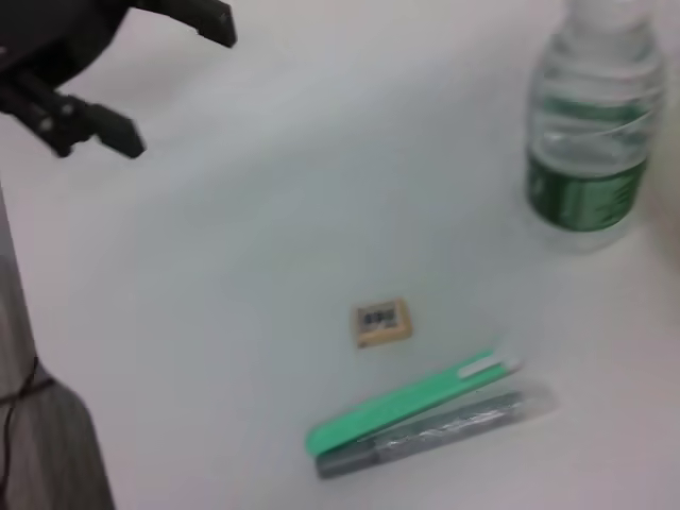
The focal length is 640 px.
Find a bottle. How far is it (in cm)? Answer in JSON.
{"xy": [596, 101], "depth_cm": 27.5}
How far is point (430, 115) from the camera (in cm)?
44.6
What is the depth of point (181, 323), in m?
0.41
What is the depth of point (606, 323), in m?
0.35
